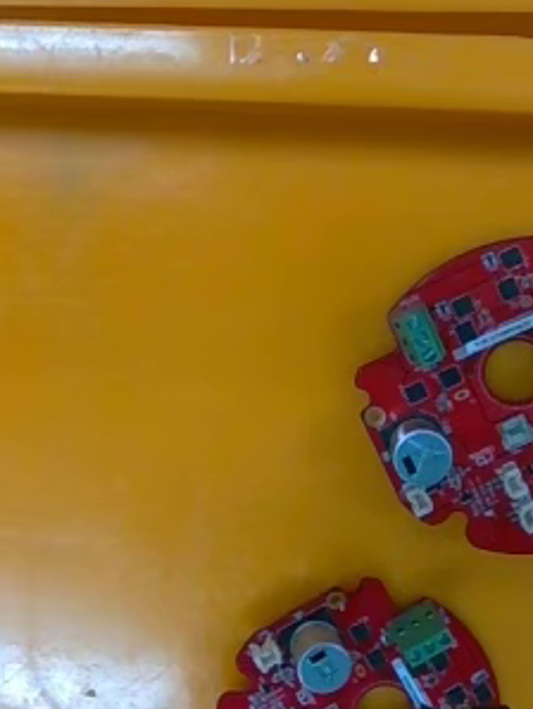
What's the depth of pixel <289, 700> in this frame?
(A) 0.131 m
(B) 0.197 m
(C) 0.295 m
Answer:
C
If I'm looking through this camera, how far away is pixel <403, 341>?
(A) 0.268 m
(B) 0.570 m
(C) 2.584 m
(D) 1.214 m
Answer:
A
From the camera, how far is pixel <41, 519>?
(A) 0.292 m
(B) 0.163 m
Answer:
A
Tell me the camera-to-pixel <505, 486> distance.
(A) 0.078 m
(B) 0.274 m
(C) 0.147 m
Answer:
B
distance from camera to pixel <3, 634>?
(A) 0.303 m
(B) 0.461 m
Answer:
A
